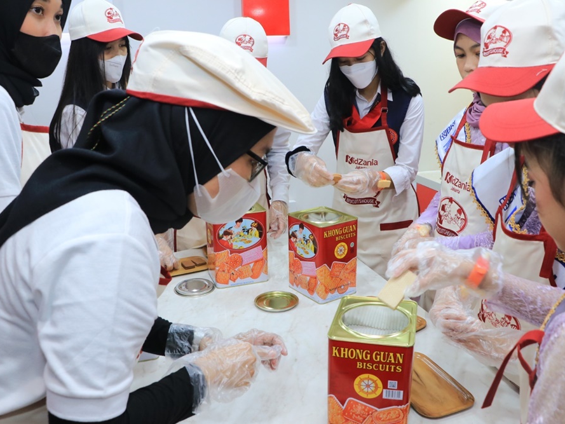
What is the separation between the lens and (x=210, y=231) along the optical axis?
160 centimetres

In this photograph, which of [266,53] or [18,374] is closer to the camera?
[18,374]

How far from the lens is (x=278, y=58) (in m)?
3.38

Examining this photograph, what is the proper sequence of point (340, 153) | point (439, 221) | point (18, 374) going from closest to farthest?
point (18, 374), point (439, 221), point (340, 153)

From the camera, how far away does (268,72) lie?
3.04 ft

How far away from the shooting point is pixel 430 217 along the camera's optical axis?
5.71ft

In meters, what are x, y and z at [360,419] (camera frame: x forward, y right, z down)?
(0.93, 0.15, 0.40)

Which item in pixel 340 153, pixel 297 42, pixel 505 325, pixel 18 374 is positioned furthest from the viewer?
pixel 297 42

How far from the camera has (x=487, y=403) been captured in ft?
2.86

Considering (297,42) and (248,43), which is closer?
(248,43)

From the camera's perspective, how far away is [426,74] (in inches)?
144

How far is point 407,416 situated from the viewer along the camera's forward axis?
3.06ft

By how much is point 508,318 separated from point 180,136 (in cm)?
89

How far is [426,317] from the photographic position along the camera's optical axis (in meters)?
1.36

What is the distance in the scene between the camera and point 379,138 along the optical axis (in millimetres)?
2233

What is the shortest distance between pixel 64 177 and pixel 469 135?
1.24 meters

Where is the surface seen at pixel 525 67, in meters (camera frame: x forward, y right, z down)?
(1.15, 0.58, -0.34)

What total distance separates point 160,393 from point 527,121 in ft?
2.51

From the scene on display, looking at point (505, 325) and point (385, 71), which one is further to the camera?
point (385, 71)

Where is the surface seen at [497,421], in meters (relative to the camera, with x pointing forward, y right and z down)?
(0.96, 0.43, 0.42)

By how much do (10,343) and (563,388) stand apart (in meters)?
0.82

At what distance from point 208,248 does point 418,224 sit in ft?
2.44

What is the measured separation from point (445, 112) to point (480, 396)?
3087 millimetres
